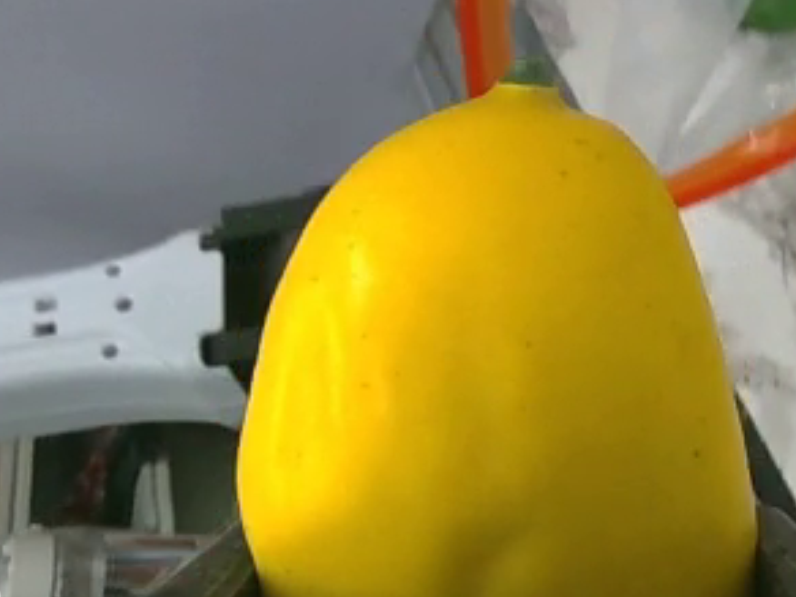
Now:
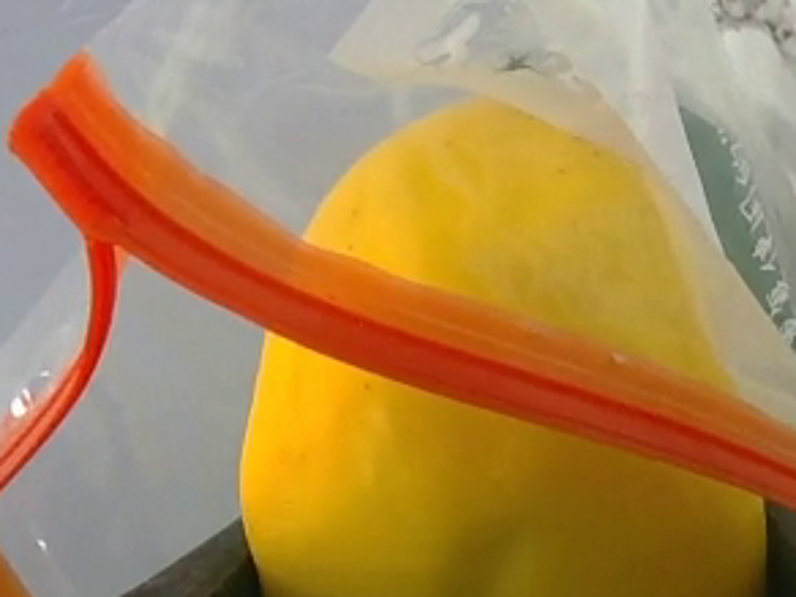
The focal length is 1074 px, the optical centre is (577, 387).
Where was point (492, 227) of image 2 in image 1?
moved
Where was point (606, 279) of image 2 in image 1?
moved
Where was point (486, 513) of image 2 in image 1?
moved
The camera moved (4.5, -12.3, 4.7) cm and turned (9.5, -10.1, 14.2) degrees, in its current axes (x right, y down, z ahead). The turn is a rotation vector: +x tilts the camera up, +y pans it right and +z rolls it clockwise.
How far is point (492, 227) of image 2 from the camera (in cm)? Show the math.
Match in image 1: it moved, so can't triangulate
Depth ≈ 10.8 cm
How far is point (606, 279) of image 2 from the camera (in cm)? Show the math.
Match in image 1: it moved, so can't triangulate
Depth ≈ 11.1 cm
